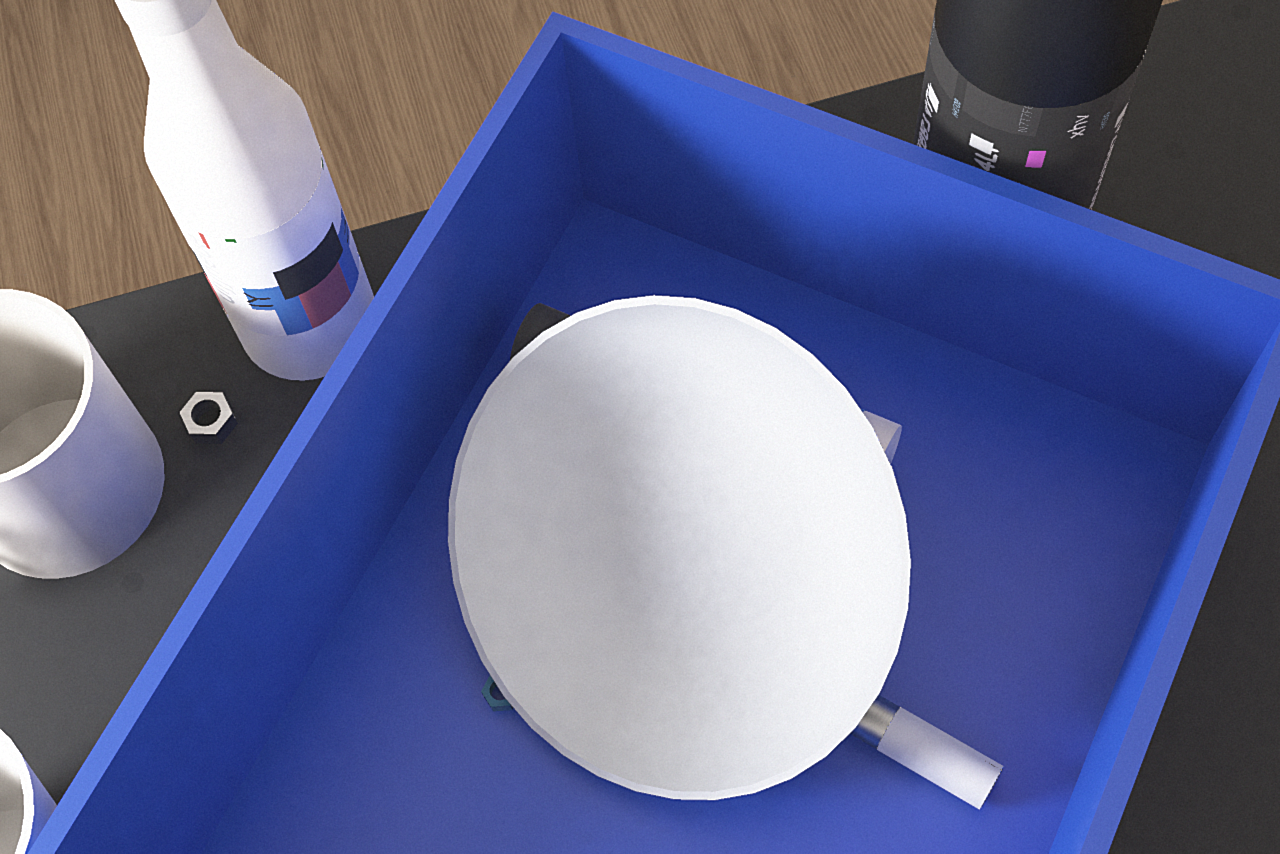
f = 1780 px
- how far away is the surface at column 443, row 173 from the camera in this shot
Give it in metres.
- 1.794m
- Tell me how far into the scene the bowl located at column 679, row 548 sits, measured from the camera. Give it in metres.
- 0.682m
- Along the viewing direction, how far away is the nut located at column 199, row 409? Give it in metres.
- 0.746m
- Roughly how far is the surface at column 666, row 180 from the bottle located at column 248, row 189 in the actual scene? Give it in metres.
- 0.186m
- Determine whether the battery located at column 928, row 751 is located at a distance greater than 0.3m from the camera. (yes/no)
- Yes
